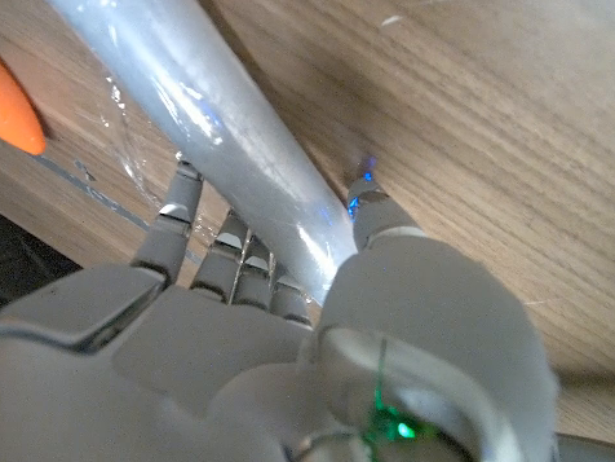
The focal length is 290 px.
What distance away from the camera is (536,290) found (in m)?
0.160

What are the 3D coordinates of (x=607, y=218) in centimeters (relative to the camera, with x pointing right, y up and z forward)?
(11.6, 0.4, 12.5)

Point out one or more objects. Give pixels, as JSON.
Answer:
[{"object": "plastic wrap roll", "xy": [211, 114]}]

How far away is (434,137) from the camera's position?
0.414 feet

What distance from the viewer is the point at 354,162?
0.146m

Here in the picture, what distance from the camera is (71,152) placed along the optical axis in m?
0.234

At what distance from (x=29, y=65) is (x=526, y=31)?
275 mm

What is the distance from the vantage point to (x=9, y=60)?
7.27 inches

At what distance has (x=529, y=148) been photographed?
11.8cm

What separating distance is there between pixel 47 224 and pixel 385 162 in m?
0.475

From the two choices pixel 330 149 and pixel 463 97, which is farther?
pixel 330 149

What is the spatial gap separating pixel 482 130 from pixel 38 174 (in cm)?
39.6

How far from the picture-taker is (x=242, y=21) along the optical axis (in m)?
0.121

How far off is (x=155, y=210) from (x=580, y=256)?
279 millimetres

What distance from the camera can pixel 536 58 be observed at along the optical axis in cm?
10.0

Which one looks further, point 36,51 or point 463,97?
point 36,51

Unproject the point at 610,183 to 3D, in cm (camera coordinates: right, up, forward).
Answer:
(10.9, 1.6, 11.7)

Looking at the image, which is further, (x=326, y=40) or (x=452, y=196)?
(x=452, y=196)
